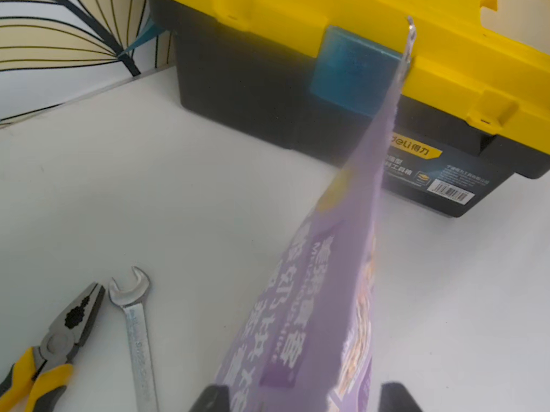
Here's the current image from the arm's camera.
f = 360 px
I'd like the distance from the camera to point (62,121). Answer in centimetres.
I'd say 37.1 cm.
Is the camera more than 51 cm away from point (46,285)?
no
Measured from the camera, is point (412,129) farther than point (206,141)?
no
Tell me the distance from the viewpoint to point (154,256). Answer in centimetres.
It's roughly 31.9 cm from the lens.
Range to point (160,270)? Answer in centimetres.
31.4 cm.
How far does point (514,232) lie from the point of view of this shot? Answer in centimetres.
Estimated at 39.3 cm.
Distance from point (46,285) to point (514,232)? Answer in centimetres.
It's about 45.9 cm.
